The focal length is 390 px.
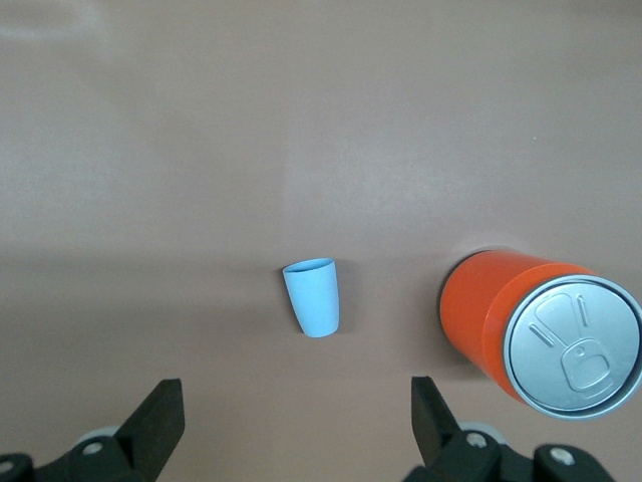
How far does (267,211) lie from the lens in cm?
60.4

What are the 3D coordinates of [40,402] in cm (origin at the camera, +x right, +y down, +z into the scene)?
(-45.8, 25.8, 62.3)

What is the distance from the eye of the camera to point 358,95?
0.591m

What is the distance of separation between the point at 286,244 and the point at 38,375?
0.452 m

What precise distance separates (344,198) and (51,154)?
0.455 meters

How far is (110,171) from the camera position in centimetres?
59.4

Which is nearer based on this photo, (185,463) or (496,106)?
(496,106)

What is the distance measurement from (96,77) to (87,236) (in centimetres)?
24.2

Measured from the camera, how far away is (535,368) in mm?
426

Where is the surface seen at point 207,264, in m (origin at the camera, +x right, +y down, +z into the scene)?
(-0.183, 0.035, 0.610)

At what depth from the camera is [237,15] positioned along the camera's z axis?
57.8 centimetres

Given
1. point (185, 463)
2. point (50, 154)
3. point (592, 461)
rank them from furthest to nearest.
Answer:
point (185, 463) > point (50, 154) > point (592, 461)

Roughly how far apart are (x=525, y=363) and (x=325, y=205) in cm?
34.2

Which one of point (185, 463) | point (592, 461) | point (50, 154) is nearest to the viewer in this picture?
point (592, 461)

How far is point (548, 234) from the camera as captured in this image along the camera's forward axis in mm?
613

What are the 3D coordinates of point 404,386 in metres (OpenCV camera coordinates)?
(0.133, 0.234, 0.632)

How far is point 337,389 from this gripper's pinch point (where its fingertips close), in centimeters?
50.2

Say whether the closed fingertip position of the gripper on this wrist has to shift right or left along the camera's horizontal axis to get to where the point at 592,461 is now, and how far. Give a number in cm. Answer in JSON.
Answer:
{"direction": "right", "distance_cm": 8.0}

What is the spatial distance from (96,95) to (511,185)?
65.2cm

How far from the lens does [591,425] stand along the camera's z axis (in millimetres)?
641

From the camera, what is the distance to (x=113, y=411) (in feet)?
2.060

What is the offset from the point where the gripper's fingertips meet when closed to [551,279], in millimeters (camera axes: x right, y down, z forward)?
(261, -19, 259)

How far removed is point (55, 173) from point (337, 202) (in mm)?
437

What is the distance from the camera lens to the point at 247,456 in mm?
638

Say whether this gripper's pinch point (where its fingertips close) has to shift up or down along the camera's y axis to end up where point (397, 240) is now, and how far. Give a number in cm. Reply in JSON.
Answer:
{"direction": "up", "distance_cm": 6.3}

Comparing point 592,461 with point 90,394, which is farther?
point 90,394

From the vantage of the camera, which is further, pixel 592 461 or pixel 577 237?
pixel 577 237
